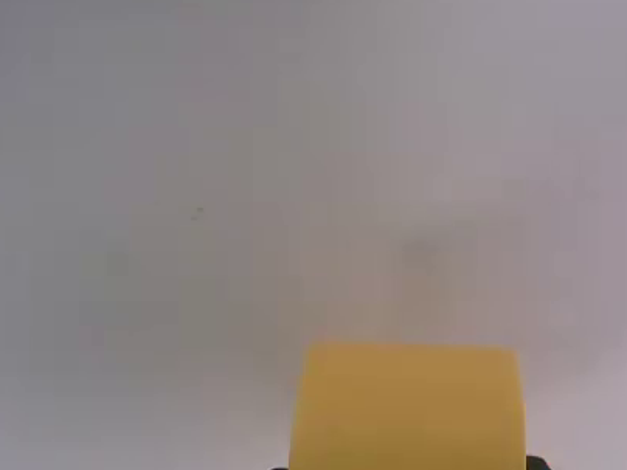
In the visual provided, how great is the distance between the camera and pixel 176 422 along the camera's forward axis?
0.407 feet

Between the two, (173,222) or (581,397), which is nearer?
(173,222)

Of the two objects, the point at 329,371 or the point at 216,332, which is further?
the point at 216,332

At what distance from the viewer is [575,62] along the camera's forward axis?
0.340ft

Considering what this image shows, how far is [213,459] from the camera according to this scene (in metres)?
0.13

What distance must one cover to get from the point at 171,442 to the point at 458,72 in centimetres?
9.2

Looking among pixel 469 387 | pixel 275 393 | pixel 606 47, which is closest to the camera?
pixel 469 387

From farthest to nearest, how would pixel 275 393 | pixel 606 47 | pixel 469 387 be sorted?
pixel 275 393, pixel 606 47, pixel 469 387

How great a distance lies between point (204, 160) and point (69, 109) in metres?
0.02

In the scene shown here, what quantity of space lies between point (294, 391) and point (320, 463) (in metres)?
0.05

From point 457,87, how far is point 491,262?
0.04 meters

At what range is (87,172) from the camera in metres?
0.10

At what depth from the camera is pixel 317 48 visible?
0.10 m

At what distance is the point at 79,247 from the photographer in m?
0.11

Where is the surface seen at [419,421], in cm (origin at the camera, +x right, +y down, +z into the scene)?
(1.4, 2.5, 7.9)

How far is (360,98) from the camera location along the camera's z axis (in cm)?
10.2

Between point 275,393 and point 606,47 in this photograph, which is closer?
point 606,47

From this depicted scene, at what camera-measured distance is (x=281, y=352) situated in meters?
0.12

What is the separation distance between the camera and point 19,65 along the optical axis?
3.76 inches

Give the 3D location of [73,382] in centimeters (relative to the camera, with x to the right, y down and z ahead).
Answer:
(-4.5, 2.8, 11.8)

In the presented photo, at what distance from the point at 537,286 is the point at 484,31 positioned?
5.2 centimetres

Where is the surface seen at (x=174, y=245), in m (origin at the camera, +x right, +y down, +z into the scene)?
(-0.024, 0.002, 0.109)
